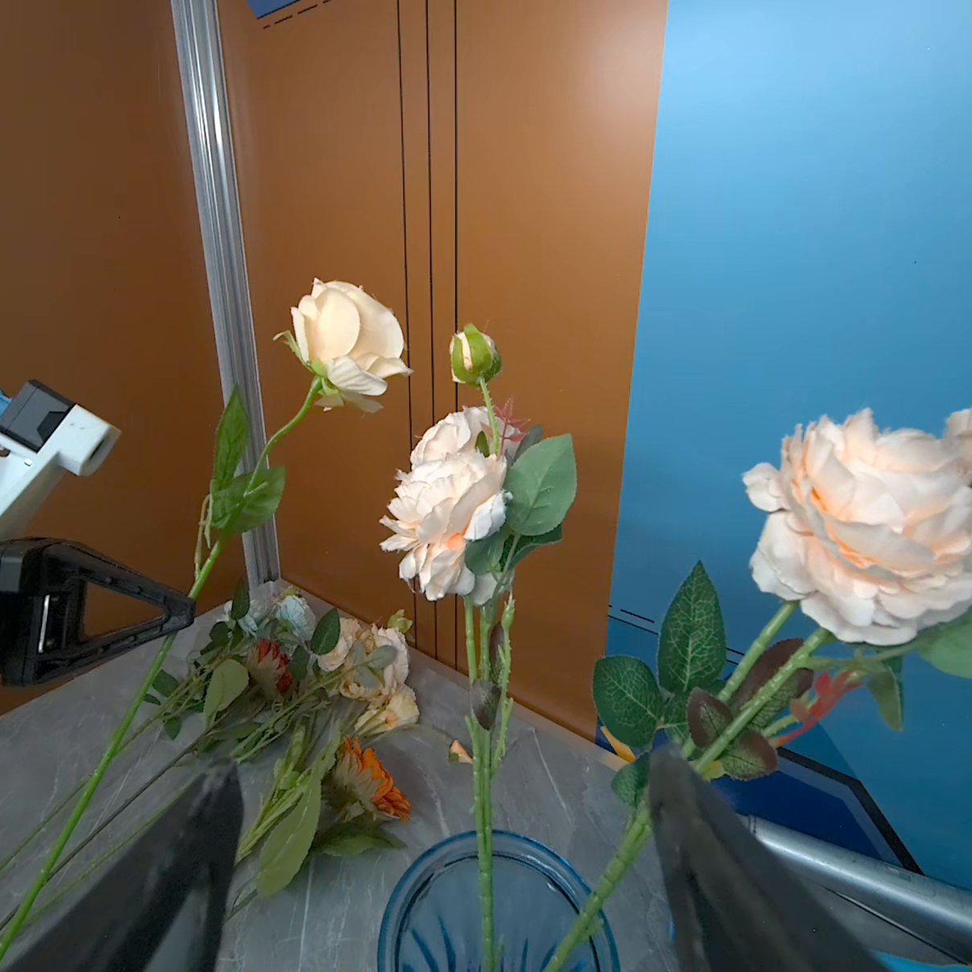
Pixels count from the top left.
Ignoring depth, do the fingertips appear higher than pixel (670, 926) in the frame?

Yes

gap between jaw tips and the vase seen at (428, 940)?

Roughly 8.6 inches

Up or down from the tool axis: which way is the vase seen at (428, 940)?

Down

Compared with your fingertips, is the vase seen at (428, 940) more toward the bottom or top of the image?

Bottom

